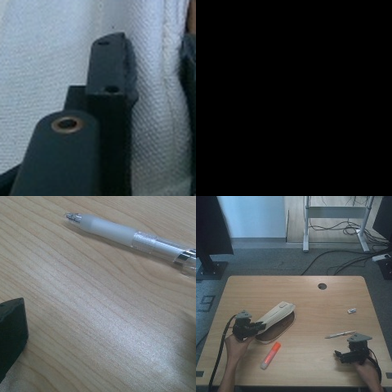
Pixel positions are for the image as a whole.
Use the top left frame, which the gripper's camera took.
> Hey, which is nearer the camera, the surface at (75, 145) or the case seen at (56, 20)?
The surface at (75, 145)
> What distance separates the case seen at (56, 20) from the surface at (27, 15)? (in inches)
0.6 inches
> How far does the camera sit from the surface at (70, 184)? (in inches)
2.4 inches
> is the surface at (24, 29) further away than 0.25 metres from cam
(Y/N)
N
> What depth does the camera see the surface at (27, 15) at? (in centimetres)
19.5 centimetres
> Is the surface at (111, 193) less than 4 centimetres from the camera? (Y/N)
N
